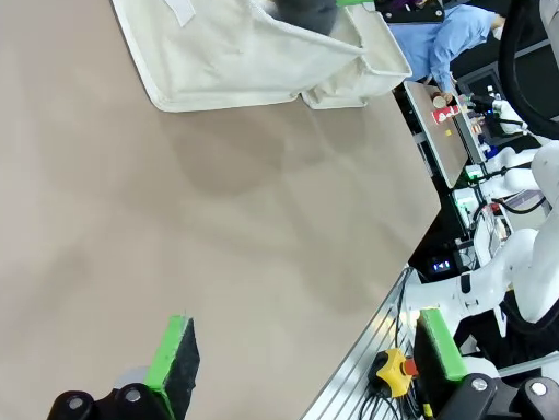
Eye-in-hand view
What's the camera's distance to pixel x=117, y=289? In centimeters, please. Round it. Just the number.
26
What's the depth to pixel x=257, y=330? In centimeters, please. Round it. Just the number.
36
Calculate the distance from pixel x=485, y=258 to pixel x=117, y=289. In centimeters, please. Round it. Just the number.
217
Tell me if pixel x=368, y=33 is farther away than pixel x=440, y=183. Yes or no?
no
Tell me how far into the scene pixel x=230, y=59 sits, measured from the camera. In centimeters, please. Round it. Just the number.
32
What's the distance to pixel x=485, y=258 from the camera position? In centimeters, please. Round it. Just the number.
201
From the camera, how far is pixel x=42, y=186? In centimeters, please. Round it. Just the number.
24
